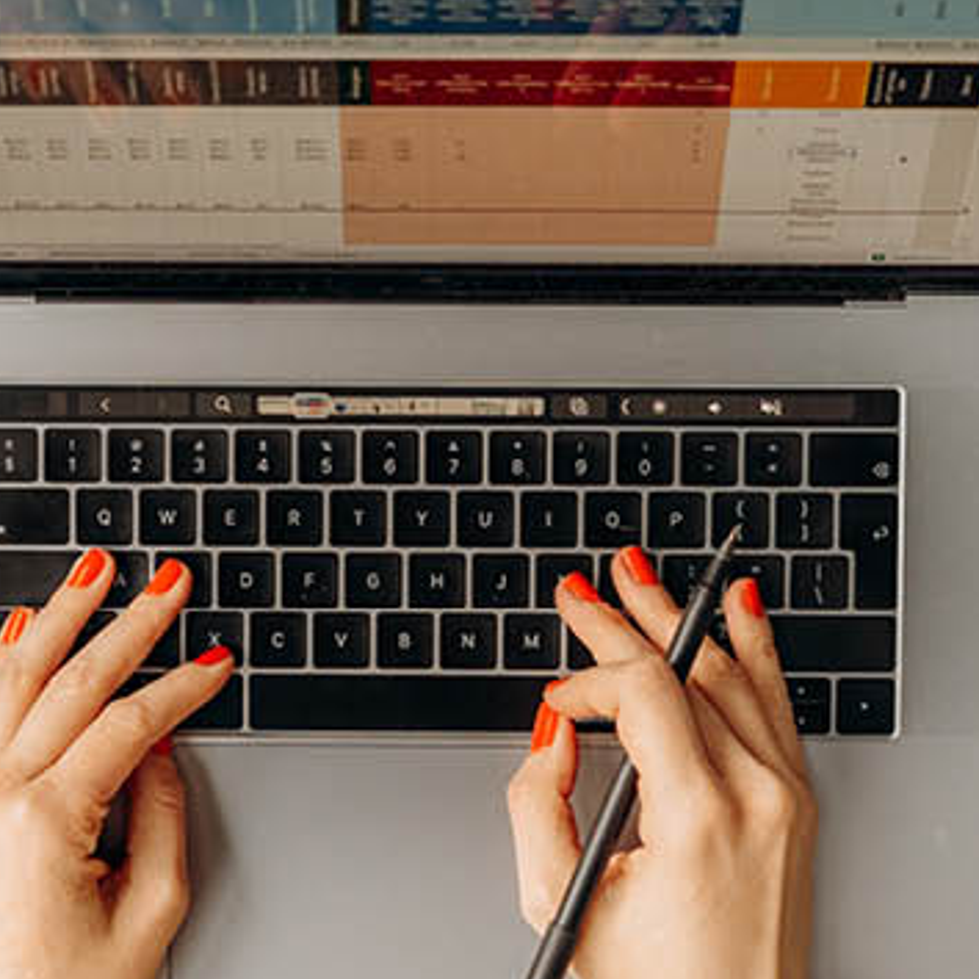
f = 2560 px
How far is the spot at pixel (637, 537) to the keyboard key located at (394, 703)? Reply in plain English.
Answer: Measured in 3D, the distance from the spot at pixel (637, 537) to the keyboard key located at (394, 703) is 8.7 cm.
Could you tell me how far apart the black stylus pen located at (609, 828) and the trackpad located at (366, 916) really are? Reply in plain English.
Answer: In the real scene, the black stylus pen located at (609, 828) and the trackpad located at (366, 916) are separated by 8.1 cm, point to point.
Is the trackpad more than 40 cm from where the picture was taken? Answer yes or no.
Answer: Yes
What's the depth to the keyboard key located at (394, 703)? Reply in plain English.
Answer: The keyboard key located at (394, 703) appears at a camera distance of 75.7 cm.
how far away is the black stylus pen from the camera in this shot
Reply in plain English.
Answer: In camera coordinates, the black stylus pen has a depth of 72.6 cm.
